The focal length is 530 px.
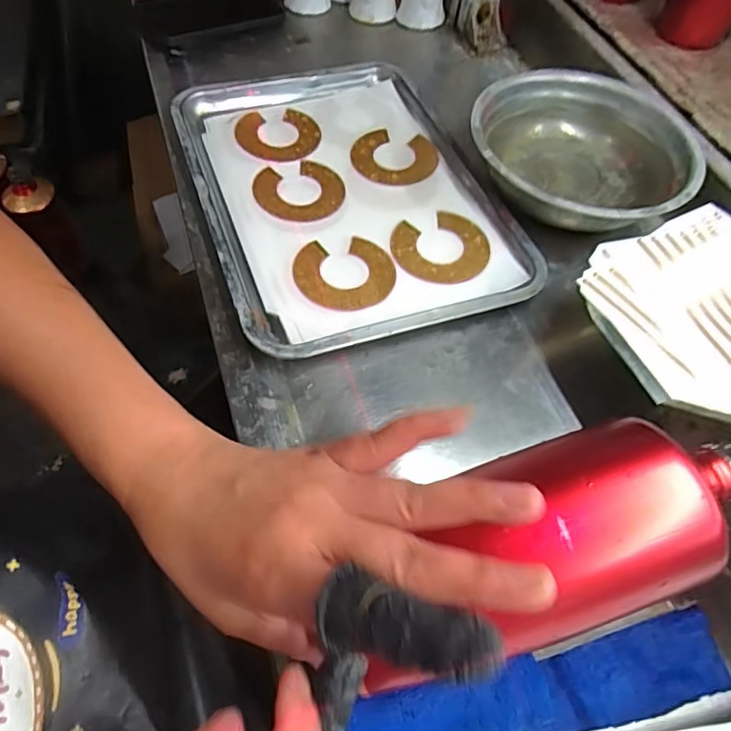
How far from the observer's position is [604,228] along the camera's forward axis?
48.0 centimetres

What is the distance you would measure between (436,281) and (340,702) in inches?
13.18

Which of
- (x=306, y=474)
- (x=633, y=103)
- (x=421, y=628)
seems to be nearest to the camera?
(x=421, y=628)

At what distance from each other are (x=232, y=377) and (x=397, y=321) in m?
0.131

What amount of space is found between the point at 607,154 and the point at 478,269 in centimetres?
19.4

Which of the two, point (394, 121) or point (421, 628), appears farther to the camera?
point (394, 121)

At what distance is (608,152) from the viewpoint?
1.764ft

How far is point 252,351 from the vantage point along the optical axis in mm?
392

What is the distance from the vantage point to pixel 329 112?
0.564 m

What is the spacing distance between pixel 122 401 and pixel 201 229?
0.249m

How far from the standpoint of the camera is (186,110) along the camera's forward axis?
538 mm

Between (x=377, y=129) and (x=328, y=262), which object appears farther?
(x=377, y=129)

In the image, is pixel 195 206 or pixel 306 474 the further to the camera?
pixel 195 206

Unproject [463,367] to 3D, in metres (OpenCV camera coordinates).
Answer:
(0.073, 0.002, 0.415)

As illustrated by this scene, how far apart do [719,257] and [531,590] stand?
1.159 feet

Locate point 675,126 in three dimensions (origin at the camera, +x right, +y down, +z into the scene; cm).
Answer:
(28.7, -22.2, 53.2)

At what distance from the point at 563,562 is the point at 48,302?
0.905ft

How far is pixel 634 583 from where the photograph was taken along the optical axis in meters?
0.235

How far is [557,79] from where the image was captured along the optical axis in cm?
55.1

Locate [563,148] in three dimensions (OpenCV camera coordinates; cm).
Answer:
(19.2, -21.3, 55.2)

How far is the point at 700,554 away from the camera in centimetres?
23.6

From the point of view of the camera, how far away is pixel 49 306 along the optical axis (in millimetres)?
259

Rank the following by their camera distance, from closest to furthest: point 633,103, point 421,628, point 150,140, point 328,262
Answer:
point 421,628 < point 328,262 < point 633,103 < point 150,140
